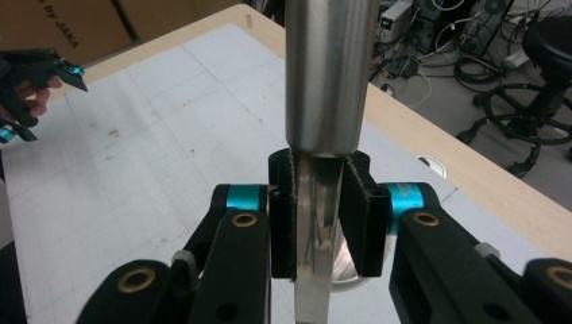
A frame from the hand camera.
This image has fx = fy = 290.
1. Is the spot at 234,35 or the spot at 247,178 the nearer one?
spot at 247,178
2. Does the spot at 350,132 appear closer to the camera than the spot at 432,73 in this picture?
yes
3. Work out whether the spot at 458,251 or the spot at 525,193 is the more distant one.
spot at 525,193
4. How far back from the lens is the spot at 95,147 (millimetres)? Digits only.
481
